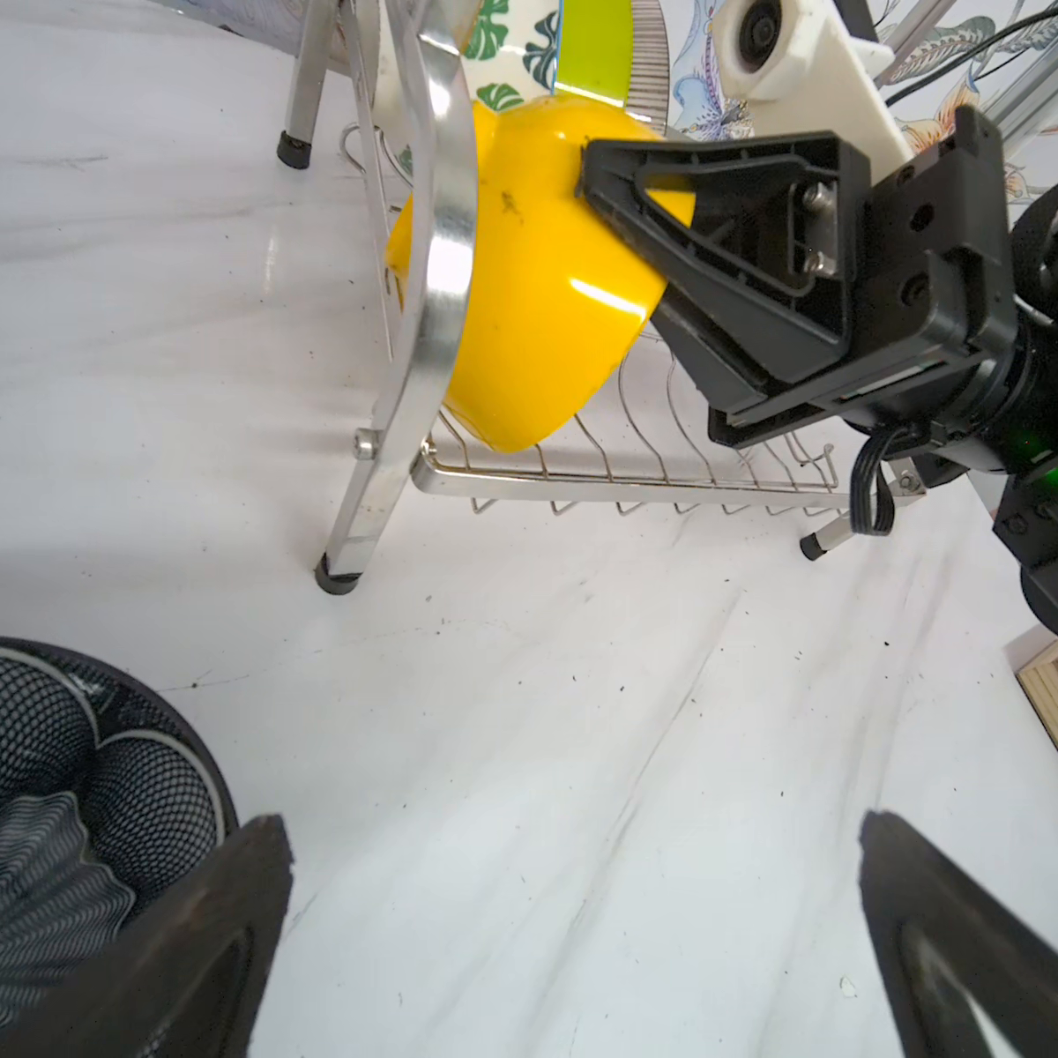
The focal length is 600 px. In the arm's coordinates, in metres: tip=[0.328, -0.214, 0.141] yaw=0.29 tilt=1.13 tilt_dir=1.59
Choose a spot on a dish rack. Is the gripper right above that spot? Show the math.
Dish rack: pixel (450, 230)
Where the gripper would land: (362, 905)
Gap right in the image ≈ -0.036 m, after correcting for the viewing angle (in raw pixels, the point is right of the landing spot)
Gap up in the image ≈ 0.123 m
Image right, in the arm's axes = (cos(yaw), sin(yaw)) = (cos(0.29), sin(0.29)) = (0.958, 0.286)
Image up, in the arm's axes = (-sin(yaw), cos(yaw)) = (-0.286, 0.958)
Move = gap right · image right + gap up · image up = -0.036 · (0.958, 0.286) + 0.123 · (-0.286, 0.958) = (-0.070, 0.108) m
Target = tip + move = (0.328, -0.214) + (-0.070, 0.108) = (0.258, -0.106) m
Distance to move = √((-0.070)² + 0.108²) = 0.129 m
Lined up (within 0.02 m)? 0.129 ≥ 0.02, so no
